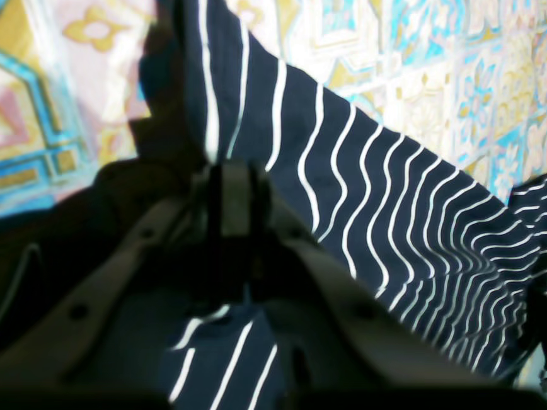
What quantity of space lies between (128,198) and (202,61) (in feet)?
0.181

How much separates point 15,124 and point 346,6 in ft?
0.510

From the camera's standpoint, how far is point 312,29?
0.161 m

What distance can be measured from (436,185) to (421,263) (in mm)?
58

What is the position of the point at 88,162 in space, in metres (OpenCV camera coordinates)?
(-0.059, -0.014, 0.103)

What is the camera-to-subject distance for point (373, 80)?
0.199m

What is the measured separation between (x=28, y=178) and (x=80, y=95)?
3.0 cm

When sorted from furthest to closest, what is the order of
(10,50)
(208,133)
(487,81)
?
(487,81)
(208,133)
(10,50)

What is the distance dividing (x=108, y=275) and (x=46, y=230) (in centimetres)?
4.4

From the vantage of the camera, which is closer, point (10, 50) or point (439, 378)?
point (439, 378)

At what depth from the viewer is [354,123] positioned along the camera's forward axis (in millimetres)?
186

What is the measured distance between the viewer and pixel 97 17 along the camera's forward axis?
0.324 ft

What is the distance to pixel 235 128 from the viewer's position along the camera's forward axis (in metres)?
0.134

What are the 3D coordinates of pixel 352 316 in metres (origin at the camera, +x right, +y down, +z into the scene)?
(0.015, 0.021, 0.067)

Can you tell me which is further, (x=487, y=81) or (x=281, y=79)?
(x=487, y=81)

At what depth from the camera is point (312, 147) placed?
0.168m

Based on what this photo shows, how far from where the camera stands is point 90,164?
10.4 cm

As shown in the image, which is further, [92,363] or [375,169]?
[375,169]

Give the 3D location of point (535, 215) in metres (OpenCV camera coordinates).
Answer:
(0.307, 0.013, 0.445)

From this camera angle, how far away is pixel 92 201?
10.6 cm

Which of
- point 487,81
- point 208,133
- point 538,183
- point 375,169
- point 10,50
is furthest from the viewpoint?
point 538,183

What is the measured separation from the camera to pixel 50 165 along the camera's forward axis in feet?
0.315

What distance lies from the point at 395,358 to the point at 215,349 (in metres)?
0.104
